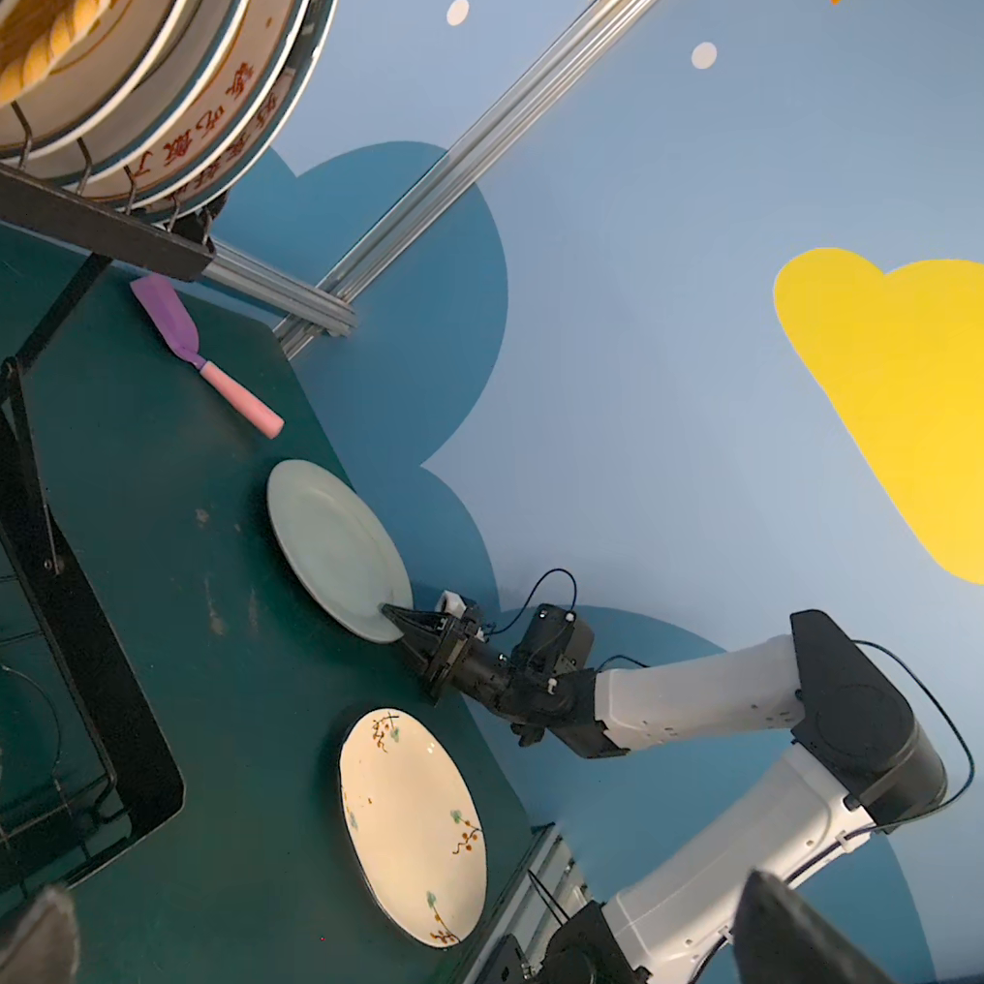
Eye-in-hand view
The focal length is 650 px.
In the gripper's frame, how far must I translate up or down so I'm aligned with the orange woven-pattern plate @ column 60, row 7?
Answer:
up 5.2in
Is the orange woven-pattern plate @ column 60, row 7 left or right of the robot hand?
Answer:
left
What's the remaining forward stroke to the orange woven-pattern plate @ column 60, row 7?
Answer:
7.2in
